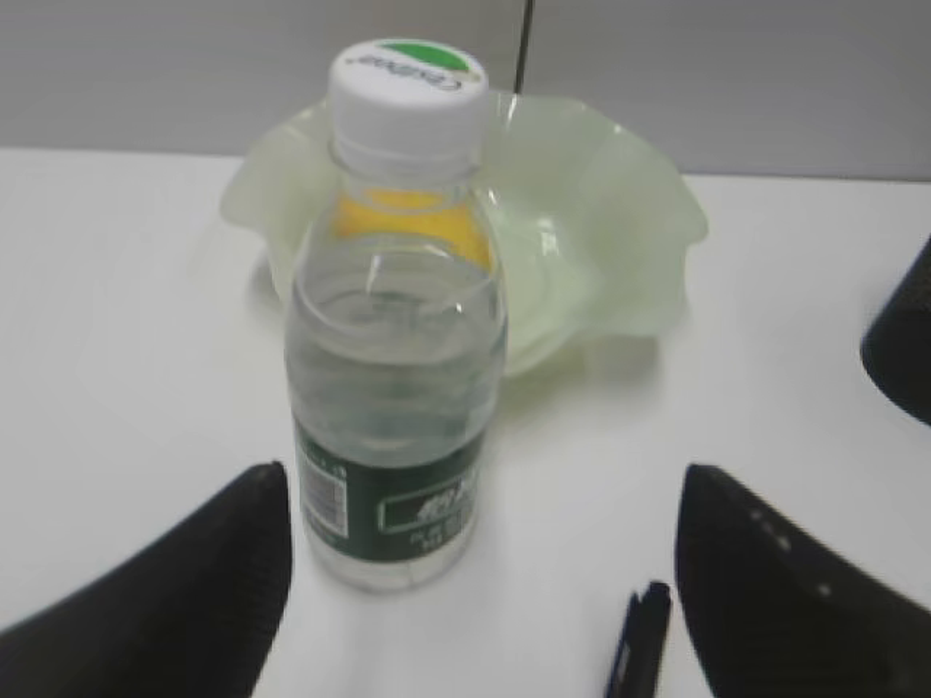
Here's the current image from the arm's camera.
[INFO] jaw tip to the bottle distance: 6.2cm
[INFO] tool-frame up/down offset to the pen: down 10.0cm
[INFO] gripper lateral delta to the pen: right 5.0cm
